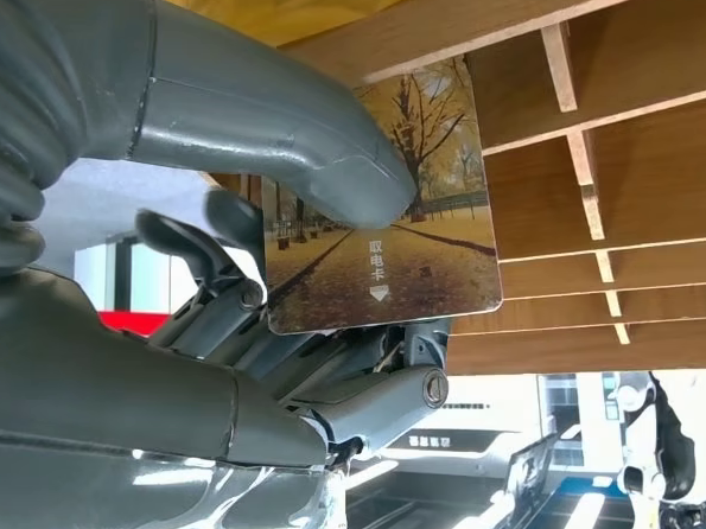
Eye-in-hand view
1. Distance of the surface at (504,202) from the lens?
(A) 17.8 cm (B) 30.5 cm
A
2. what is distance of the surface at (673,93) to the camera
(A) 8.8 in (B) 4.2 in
B
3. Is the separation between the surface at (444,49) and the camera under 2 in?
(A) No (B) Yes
A
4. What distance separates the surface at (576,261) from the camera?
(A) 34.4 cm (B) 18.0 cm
B
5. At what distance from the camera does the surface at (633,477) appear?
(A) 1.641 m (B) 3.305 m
A
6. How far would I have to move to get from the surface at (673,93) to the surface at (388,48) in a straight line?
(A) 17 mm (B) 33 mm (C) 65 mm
C
